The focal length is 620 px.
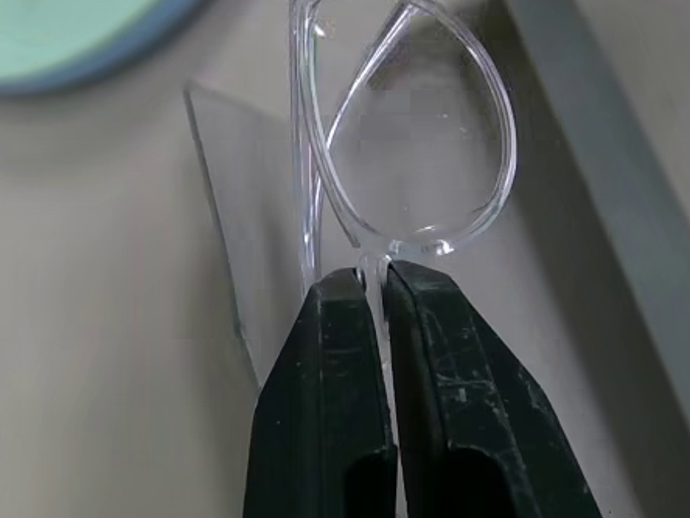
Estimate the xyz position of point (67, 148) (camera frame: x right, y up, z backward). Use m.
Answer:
(-0.096, 0.038, -0.204)

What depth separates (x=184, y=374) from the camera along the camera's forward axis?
0.594ft

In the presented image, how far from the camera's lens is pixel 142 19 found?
0.20m

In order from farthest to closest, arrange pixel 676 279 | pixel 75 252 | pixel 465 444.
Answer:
pixel 75 252 → pixel 676 279 → pixel 465 444

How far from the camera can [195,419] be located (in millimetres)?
179

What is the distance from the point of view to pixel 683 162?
0.15 meters

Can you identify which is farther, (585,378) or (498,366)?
(585,378)

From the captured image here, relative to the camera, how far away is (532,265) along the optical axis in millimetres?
149

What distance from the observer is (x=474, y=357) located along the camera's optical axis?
0.07 metres

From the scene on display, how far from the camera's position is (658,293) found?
5.17 inches

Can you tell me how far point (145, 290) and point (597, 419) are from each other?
0.13 metres

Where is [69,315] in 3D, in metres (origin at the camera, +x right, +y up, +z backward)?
(-0.090, -0.018, -0.196)

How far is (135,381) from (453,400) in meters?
0.14

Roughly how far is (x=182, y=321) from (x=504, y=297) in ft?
0.31

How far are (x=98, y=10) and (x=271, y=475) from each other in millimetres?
202

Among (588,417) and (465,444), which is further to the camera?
(588,417)

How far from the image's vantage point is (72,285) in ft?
0.65
